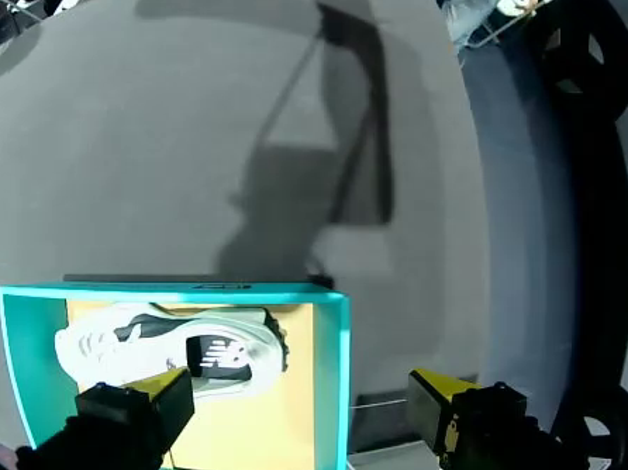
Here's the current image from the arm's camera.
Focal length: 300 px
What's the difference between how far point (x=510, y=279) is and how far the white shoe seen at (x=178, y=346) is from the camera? ~106.2 centimeters
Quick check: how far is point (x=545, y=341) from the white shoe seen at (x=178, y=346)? ~195.0 centimeters
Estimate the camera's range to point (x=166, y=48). ~37.5 centimeters
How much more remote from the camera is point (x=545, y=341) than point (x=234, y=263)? ~96.2 centimeters
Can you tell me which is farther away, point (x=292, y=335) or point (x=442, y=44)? point (x=442, y=44)
